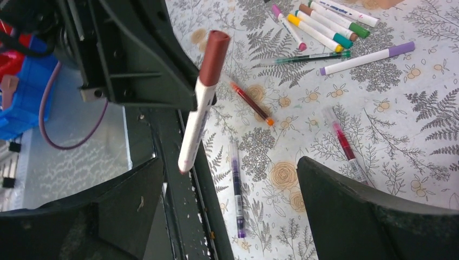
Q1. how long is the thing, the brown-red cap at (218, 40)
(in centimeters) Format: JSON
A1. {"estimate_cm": 3.1}

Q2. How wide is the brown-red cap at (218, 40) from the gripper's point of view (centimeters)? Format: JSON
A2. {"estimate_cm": 1.1}

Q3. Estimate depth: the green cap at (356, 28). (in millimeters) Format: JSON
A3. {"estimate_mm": 354}

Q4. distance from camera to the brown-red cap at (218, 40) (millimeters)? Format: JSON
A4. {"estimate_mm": 123}

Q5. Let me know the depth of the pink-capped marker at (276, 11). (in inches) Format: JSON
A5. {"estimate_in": 17.4}

